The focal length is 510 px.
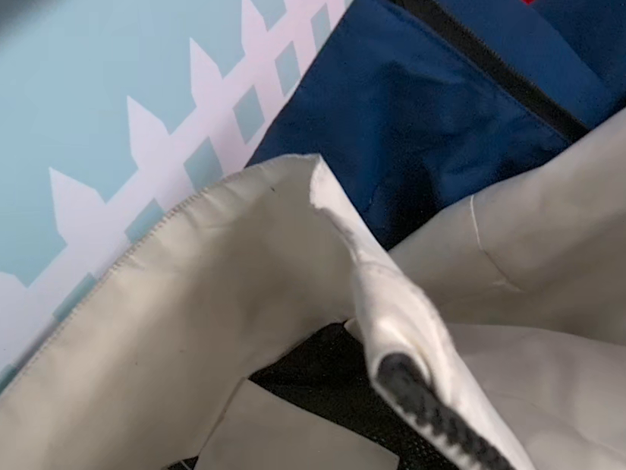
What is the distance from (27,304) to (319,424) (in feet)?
0.537

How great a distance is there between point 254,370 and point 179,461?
0.047 meters

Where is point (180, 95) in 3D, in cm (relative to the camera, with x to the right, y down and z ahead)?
(-8.1, -7.9, 33.7)

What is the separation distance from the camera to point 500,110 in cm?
22.5

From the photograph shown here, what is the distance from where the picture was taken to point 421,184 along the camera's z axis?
0.260 metres

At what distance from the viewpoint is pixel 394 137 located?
244 millimetres

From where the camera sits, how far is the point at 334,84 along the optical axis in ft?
0.699

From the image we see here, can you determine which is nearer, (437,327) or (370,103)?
(437,327)

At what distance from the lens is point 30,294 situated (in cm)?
26.6

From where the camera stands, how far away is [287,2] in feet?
1.374

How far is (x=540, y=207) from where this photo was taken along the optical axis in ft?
0.679

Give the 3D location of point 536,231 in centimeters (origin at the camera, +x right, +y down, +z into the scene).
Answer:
(9.3, -0.1, 20.9)

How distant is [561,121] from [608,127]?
3.1 centimetres

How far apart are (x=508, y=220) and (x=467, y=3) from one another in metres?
0.079

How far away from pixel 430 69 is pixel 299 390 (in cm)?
13.5

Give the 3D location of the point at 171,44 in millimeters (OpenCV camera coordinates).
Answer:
(-83, -103, 324)

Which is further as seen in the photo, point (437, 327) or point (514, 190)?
point (514, 190)

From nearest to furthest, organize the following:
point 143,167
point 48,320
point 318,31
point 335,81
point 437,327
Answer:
point 437,327 → point 335,81 → point 48,320 → point 143,167 → point 318,31

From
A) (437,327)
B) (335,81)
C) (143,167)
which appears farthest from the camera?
(143,167)

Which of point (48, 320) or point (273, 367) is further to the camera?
point (48, 320)

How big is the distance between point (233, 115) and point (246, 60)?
0.037 meters

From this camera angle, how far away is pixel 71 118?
27.5cm

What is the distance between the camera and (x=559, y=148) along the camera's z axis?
234 millimetres
